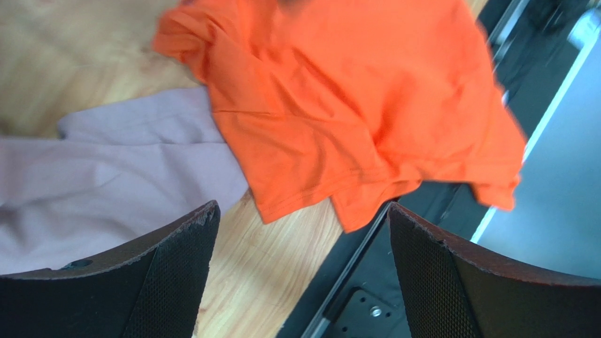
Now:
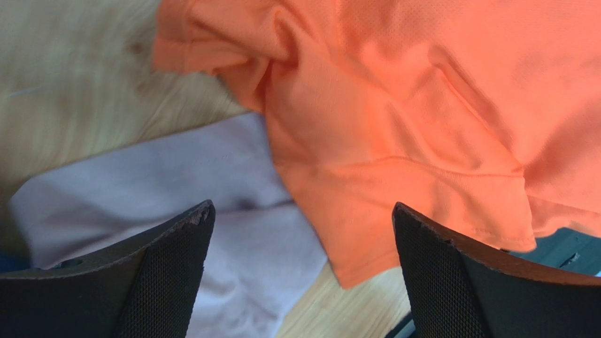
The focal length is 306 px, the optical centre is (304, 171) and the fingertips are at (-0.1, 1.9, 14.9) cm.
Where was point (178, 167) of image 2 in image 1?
[156, 113]
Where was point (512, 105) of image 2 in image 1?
[348, 86]
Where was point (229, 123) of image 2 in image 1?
[188, 90]
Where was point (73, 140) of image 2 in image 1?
[101, 94]
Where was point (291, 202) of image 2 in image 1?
[224, 142]
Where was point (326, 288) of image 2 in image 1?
[252, 224]
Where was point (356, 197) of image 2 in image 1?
[265, 140]
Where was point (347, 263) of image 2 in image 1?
[266, 198]
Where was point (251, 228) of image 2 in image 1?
[198, 157]
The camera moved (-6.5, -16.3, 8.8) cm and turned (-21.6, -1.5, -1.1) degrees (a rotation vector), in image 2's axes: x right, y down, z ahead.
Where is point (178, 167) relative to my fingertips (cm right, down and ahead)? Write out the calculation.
Match in image 1: (156, 113)
Lens distortion: small
Without the rotation = (156, 113) rotated by (21.6, 1.5, 1.1) degrees = (145, -24)
Parallax in y = -24 − 167 = -191 px
Pixels from centre = -24 − 171 = -195 px
Depth = (focal length × move down − pixels from centre × move ahead) ÷ parallax = (306 × (-16.3) − (-195) × 8.8) ÷ (-191) = (-4987.8 − (-1716)) ÷ (-191) = -3271.8 ÷ (-191) = 17.1 cm
Right of the camera = (x − centre x) × depth ÷ focal length = (178 − 304) × 17.1 ÷ 306 = -7.0 cm
Down from the camera = (y − centre y) × depth ÷ focal length = (167 − 171) × 17.1 ÷ 306 = -0.2 cm
Offset = (right, down, depth) − fingertips = (-7.0, -0.2, 17.1) − (-0.1, 1.9, 14.9) = (-6.9, -2.1, 2.2) cm
If I closed now, would that point be between the fingertips? no
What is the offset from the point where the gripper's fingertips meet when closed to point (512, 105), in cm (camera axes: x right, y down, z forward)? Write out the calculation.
Match in image 1: (348, 86)
Lens distortion: small
Without the rotation = (348, 86) rotated by (21.6, 1.5, 1.1) degrees = (370, -60)
Parallax in y = -60 − 105 = -165 px
Pixels from centre = -60 − 171 = -231 px
Depth = (focal length × move down − pixels from centre × move ahead) ÷ parallax = (306 × (-16.3) − (-231) × 8.8) ÷ (-165) = (-4987.8 − (-2032.8)) ÷ (-165) = -2955 ÷ (-165) = 17.9 cm
Right of the camera ≈ 12.4 cm
Down from the camera ≈ -3.9 cm
Offset = (right, down, depth) − fingertips = (12.4, -3.9, 17.9) − (-0.1, 1.9, 14.9) = (12.5, -5.8, 3.0) cm
If I closed now, would that point be between the fingertips? no
